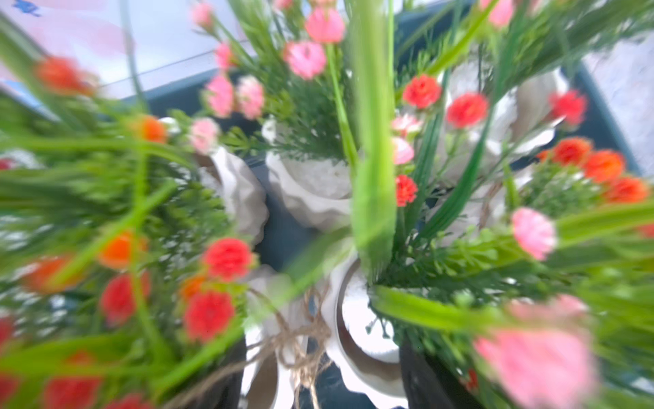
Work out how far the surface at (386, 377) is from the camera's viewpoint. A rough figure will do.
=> 0.13 meters
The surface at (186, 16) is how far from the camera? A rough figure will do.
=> 0.21 meters
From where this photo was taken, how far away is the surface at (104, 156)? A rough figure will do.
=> 0.06 meters
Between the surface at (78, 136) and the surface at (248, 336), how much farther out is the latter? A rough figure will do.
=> 0.07 meters
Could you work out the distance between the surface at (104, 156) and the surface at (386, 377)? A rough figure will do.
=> 0.15 meters
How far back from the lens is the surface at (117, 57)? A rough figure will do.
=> 0.22 meters
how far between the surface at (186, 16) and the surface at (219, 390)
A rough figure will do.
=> 0.28 meters
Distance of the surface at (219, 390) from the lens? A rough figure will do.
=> 0.07 meters
